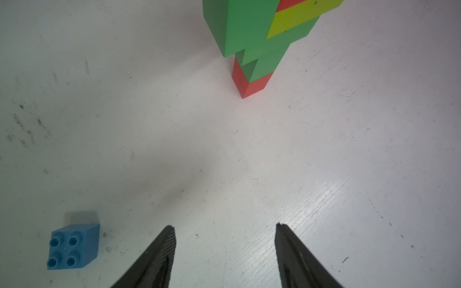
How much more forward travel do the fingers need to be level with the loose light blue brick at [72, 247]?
29 millimetres
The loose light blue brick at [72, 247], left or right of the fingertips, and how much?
142 millimetres left
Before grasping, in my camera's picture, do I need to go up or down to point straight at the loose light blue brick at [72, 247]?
Down
